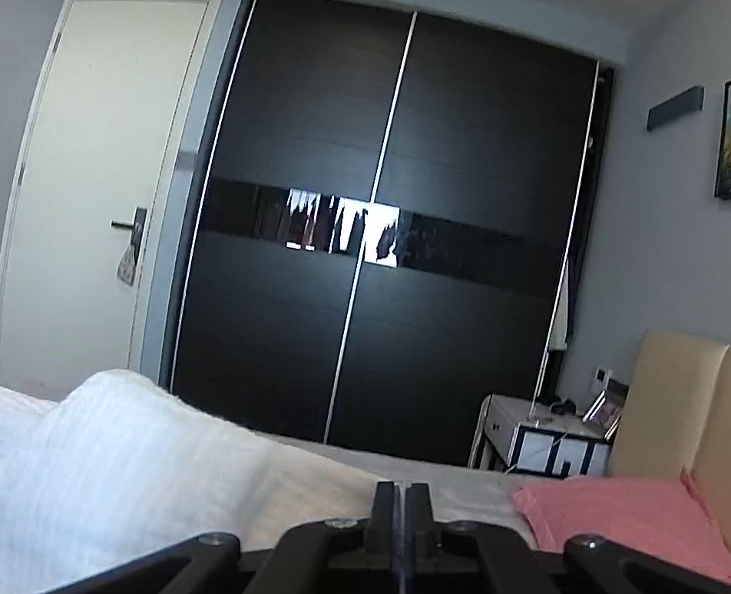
Input: how far apart the point at x=47, y=25 and the point at x=538, y=291
(in metres)
Output: Around 2.79 meters.
Input: Where along the depth axis is the point at x=597, y=113, counting from the camera (metres)?
Output: Around 2.59 meters.
Input: Give me the direct distance from the point at x=597, y=113 to the point at x=505, y=216. (in metres)
Output: Around 0.73 meters.
Input: Distance of the point at x=210, y=226 from the lens (metres)?
Output: Around 2.56 meters.
Input: Camera-to-point at x=47, y=25 range (metres)?
Output: Around 2.36 meters.
Input: Check: the point at x=538, y=291 nearer than 5 meters to camera? (yes/no)
Output: Yes.
